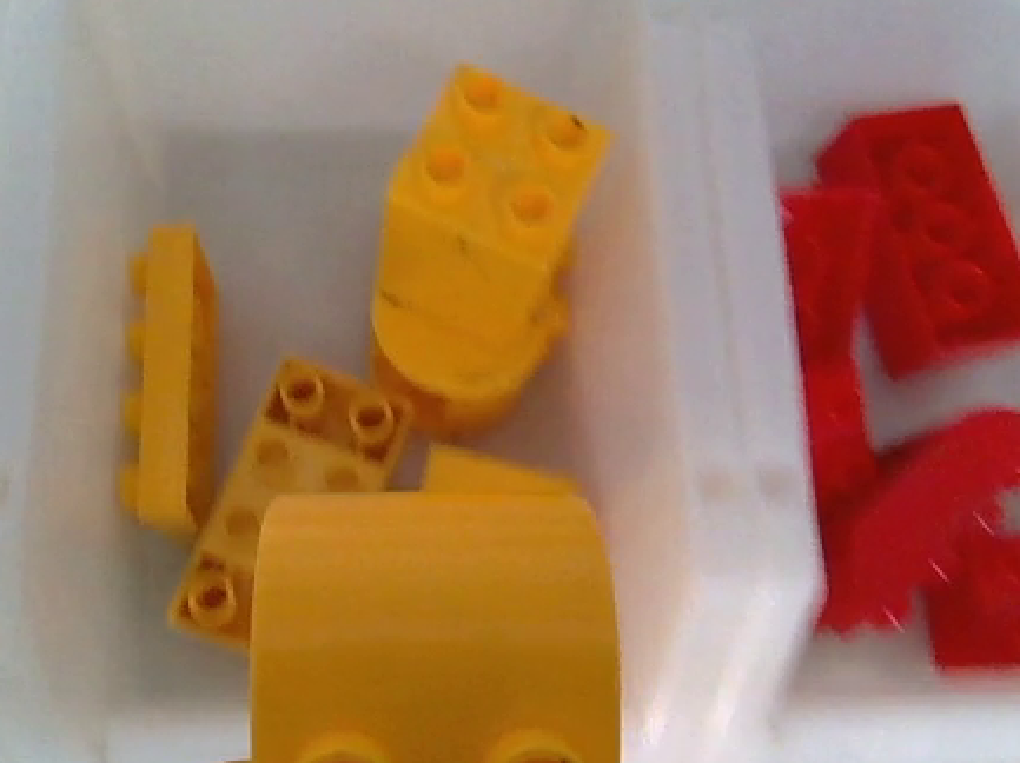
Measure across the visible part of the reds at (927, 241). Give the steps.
Physical size ≈ 6.3 cm
Endpoints: (881, 114), (968, 353)
Apparent size = √((968 - 881)² + (353 - 114)²) = 254 px
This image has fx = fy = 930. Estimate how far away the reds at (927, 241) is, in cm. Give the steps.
Depth = focal length × physical size / apparent size = 930 × 6.3 / 254 = 23.1 cm
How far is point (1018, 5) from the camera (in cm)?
20.3
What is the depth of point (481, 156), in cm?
16.2
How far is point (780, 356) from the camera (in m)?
0.152
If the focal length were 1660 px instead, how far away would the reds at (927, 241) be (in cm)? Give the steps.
Depth = focal length × physical size / apparent size = 1660 × 6.3 / 254 = 41.2 cm
